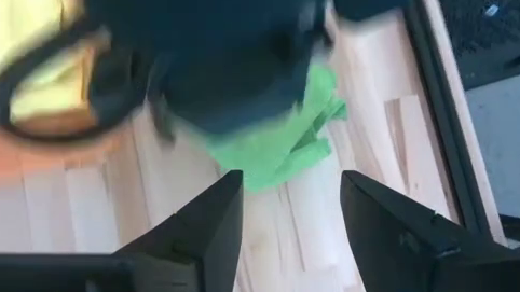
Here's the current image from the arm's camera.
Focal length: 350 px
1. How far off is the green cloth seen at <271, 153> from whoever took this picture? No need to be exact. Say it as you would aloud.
Thirty-four centimetres.
